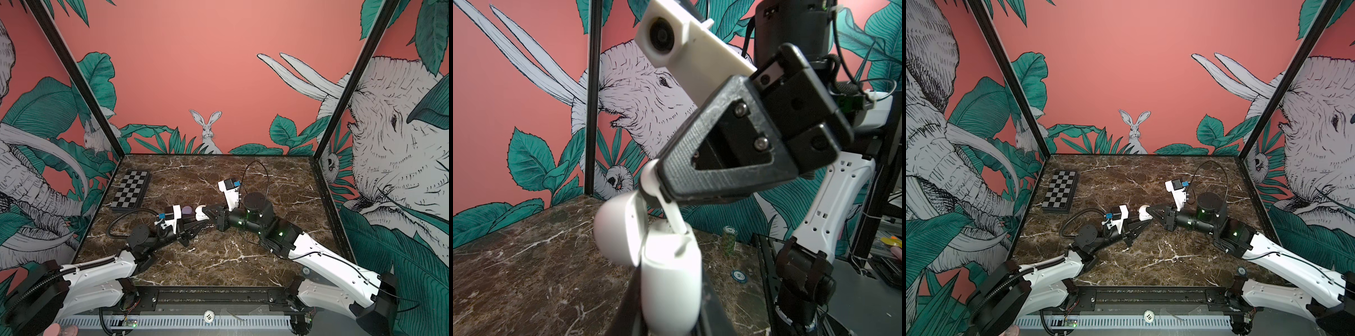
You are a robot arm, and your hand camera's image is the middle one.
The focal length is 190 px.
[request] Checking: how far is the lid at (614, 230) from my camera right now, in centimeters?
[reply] ~6.2 centimeters.
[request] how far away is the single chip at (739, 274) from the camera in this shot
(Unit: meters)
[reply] ~0.502 meters.
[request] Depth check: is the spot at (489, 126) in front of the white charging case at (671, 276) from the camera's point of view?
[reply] No.
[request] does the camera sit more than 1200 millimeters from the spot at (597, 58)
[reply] No.
